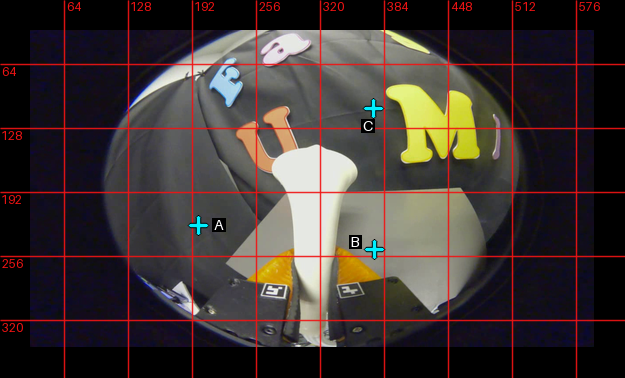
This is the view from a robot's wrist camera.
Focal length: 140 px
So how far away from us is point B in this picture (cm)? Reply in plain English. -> Around 19.4 cm.
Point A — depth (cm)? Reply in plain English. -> Point A sits about 46.6 cm away.
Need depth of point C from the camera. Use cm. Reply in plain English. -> Looks like 34.8 cm.
